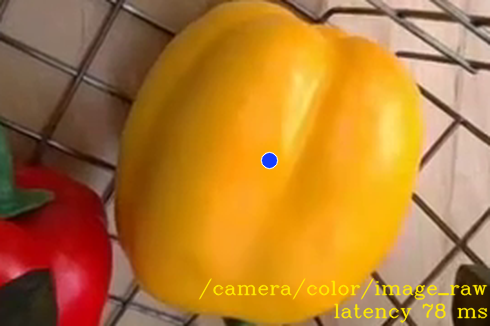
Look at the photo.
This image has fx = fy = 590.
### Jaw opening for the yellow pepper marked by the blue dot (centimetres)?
7.5

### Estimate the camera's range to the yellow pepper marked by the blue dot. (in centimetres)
13.3

